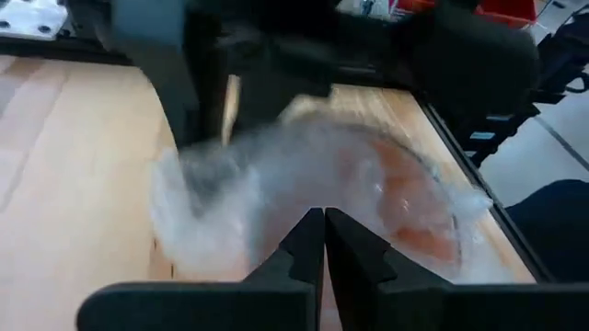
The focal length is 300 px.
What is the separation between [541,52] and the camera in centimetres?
44.6

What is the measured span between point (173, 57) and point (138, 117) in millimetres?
208

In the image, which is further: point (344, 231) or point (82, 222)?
point (82, 222)

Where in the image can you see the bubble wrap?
(311, 195)

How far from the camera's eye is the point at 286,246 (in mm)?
73

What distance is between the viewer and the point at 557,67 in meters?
0.433

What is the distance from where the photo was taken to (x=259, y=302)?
0.114 ft

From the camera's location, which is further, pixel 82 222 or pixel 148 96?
pixel 148 96

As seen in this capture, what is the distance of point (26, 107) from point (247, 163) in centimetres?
24.8

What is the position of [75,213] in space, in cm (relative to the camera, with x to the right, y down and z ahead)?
(-15.2, 3.0, 20.3)

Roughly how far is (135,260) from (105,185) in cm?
6.8

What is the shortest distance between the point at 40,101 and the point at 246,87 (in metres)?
0.251

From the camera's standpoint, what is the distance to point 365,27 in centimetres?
10.3

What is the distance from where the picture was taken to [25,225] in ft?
0.627

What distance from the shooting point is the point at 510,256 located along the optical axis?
257mm

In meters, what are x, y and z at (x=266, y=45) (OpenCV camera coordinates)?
(-0.011, -0.044, 0.104)

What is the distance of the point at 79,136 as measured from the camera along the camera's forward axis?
0.244m
